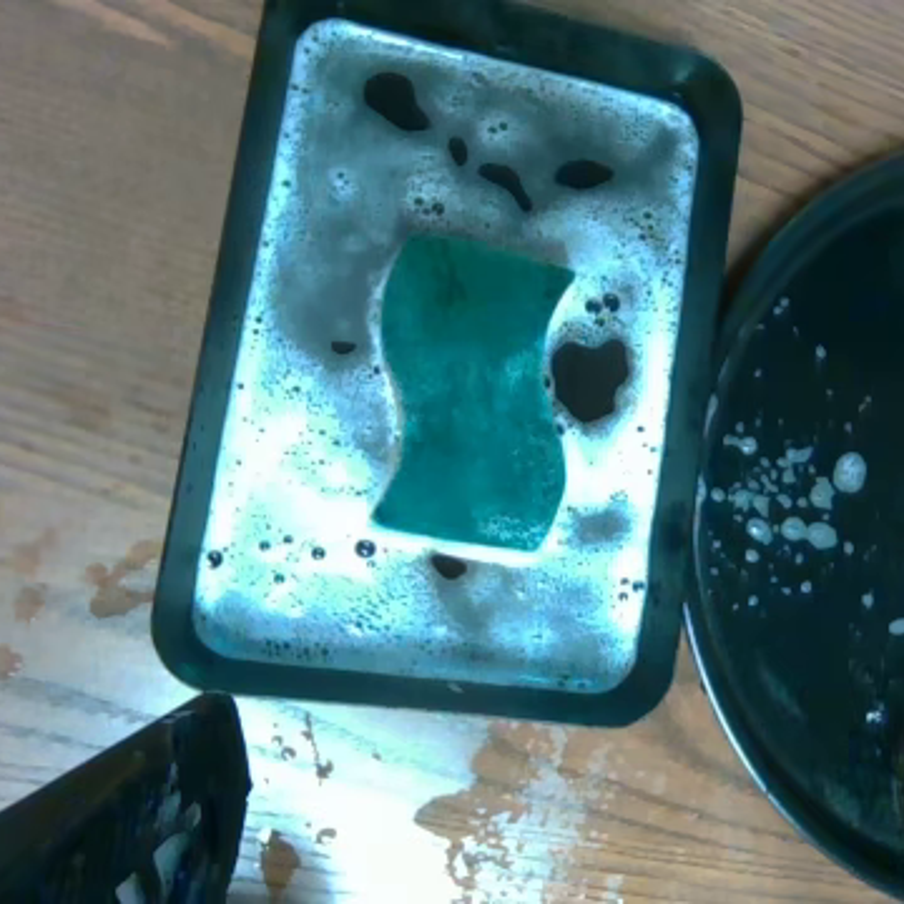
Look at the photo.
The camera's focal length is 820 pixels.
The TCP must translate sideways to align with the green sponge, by 3.7 cm left.
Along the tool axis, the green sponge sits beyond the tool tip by 22.0 cm.
